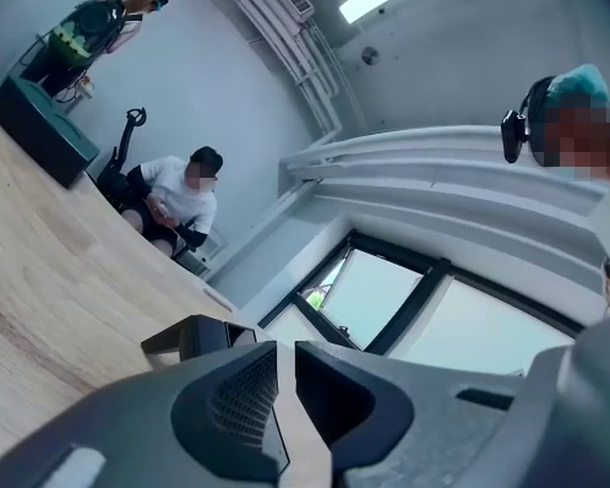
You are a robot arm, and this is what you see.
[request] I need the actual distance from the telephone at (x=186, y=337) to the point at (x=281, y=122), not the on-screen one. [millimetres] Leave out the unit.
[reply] 2685
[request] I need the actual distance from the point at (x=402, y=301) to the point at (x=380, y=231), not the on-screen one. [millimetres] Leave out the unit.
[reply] 591
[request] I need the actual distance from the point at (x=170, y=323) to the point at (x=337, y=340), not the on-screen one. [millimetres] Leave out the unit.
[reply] 1167
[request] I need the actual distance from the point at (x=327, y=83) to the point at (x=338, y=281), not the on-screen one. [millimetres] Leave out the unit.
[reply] 2316
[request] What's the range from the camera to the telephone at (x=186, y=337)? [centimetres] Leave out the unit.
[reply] 13.9
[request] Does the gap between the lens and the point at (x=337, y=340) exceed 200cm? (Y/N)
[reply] N
